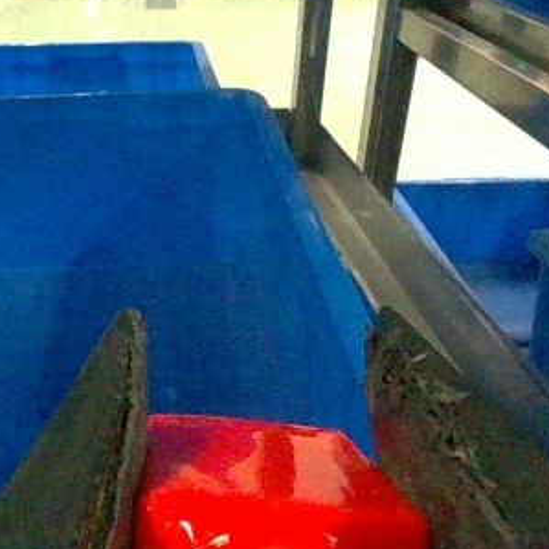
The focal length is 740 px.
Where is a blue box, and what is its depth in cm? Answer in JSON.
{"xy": [100, 67], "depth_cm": 106.0}
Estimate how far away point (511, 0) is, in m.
0.844
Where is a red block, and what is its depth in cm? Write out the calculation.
Position in the image: (252, 505)
Endpoints: (138, 502), (410, 502)
Size in the image = 410 − 138 = 272 px
Real size ≈ 2.9 cm
Distance from the camera = focal length × real size ÷ size in the image = 740 × 2.9 ÷ 272 = 7.9 cm
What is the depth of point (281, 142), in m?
0.523
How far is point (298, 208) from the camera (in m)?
0.427
